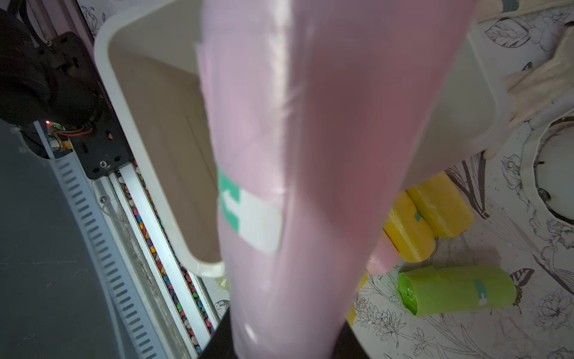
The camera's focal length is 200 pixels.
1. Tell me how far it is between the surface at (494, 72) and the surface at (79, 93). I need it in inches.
Roughly 17 inches.
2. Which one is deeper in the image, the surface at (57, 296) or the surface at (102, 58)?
The surface at (57, 296).
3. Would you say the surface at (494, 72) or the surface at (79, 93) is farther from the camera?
The surface at (79, 93).
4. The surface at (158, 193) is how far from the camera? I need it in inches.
Roughly 6 inches.
